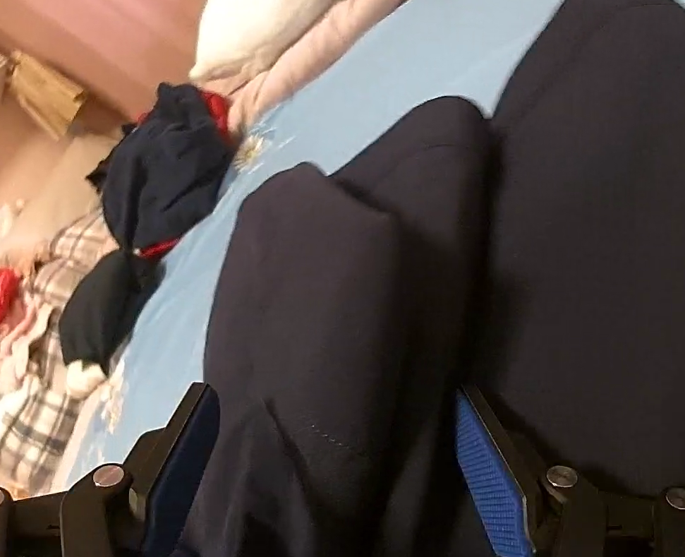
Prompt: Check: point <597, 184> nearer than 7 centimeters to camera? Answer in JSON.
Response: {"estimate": false}

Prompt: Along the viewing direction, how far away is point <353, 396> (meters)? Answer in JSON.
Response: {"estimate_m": 0.106}

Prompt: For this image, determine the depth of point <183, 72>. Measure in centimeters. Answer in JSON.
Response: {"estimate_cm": 134.8}

